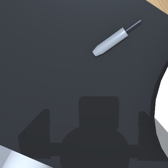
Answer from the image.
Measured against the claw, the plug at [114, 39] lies right.
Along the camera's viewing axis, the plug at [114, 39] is 20.4cm out.
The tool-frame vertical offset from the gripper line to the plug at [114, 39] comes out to 1.6cm up.
